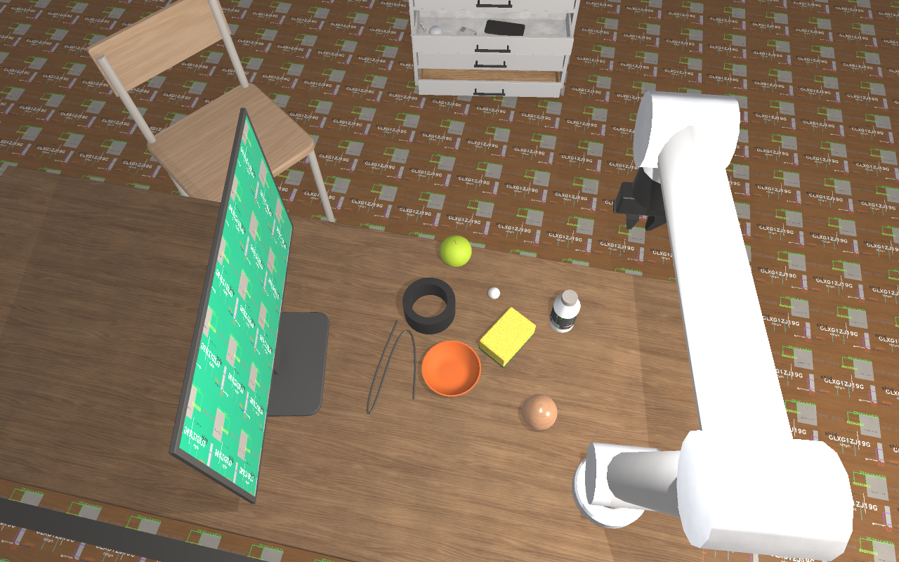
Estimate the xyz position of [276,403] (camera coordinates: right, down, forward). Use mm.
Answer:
(-334, 237, 1207)

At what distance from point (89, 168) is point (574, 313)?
2.361 m

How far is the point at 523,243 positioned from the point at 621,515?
149.5 centimetres

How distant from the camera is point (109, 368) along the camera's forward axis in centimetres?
125.6

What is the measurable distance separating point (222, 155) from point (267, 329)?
1.180 m

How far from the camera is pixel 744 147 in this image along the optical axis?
2.692 metres

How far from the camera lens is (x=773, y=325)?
89.95 inches

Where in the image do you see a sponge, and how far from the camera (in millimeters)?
(506, 336), 1238 millimeters

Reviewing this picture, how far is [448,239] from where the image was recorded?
132.7 cm

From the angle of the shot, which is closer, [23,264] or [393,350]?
[393,350]

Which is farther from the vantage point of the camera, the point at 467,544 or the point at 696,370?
the point at 467,544

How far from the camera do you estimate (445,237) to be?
8.152ft

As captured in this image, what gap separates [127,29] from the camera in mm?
1835

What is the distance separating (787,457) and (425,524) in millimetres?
728

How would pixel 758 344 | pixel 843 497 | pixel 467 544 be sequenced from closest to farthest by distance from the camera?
pixel 843 497 → pixel 758 344 → pixel 467 544

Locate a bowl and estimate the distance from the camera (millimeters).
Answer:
[451, 368], 1245 millimeters

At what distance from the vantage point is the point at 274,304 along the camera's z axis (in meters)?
1.183

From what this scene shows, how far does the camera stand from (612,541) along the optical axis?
3.581 ft

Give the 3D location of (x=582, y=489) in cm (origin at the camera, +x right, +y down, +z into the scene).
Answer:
(23.4, 36.8, 110.0)
